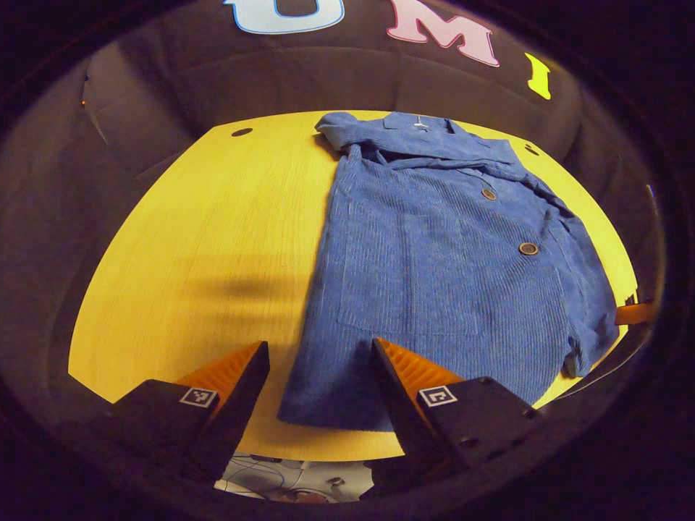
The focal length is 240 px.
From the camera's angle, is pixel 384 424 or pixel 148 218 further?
pixel 148 218

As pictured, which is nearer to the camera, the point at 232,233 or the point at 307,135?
the point at 232,233

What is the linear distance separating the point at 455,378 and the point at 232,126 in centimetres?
74.3

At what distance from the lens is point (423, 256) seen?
0.210 meters

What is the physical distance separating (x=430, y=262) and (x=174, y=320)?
0.254 metres

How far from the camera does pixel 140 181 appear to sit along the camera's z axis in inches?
20.07

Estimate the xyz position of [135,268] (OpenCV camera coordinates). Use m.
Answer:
(-0.272, 0.010, 0.208)

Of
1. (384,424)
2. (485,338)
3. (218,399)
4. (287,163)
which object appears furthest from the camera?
(287,163)

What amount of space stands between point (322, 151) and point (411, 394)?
38.4cm

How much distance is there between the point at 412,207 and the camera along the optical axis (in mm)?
250

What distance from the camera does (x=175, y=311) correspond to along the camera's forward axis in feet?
0.585

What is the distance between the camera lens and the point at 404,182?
0.273 m

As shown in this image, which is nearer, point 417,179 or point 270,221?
point 270,221

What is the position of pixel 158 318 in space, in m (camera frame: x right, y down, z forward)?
(-0.190, 0.068, 0.172)

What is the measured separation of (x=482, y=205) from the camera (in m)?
0.245

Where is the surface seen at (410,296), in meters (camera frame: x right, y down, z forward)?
(0.052, 0.033, 0.186)

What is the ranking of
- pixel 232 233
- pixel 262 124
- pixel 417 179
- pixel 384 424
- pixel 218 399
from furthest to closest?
pixel 262 124, pixel 417 179, pixel 232 233, pixel 384 424, pixel 218 399

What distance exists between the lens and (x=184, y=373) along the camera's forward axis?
0.142 m

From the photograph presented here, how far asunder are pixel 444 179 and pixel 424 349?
0.249 meters

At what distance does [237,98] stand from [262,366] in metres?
0.739

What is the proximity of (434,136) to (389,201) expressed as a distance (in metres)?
0.224

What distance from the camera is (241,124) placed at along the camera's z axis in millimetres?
494

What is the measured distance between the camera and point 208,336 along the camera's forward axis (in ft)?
0.546
